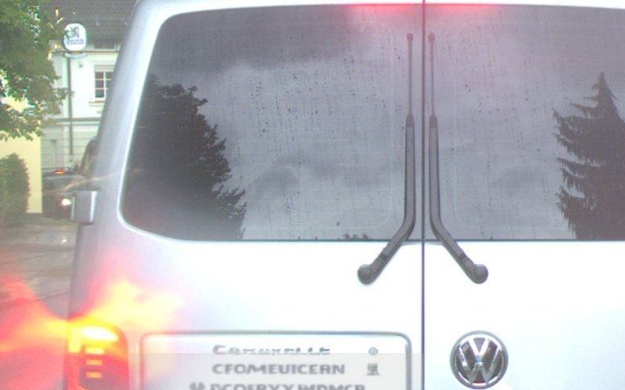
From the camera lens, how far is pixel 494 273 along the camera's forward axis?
6.51 meters

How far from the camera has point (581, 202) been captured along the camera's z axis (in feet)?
21.7

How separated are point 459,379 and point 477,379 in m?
0.06

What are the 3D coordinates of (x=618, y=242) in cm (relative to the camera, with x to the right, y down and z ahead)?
(72, 11, 652)

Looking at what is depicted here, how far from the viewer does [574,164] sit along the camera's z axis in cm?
652

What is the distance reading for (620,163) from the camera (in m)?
6.57

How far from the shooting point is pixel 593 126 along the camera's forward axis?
652 cm

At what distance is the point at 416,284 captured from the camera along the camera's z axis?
21.5 ft

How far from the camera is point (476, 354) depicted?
654cm

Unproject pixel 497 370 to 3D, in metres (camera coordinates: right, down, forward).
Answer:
(0.44, 0.41, 6.52)

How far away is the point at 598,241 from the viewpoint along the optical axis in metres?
6.53

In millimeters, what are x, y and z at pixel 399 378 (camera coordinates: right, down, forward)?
(205, 432, 6537)

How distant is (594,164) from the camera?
653 cm
